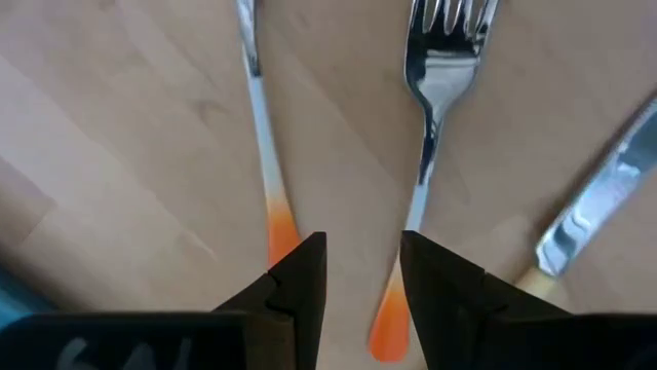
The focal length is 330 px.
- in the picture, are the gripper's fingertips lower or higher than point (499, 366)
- higher
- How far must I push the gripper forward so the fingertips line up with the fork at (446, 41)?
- ~2.7 centimeters
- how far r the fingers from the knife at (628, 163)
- ~11.0 centimeters
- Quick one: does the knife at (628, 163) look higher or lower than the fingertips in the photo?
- higher
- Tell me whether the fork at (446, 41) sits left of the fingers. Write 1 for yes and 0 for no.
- 0
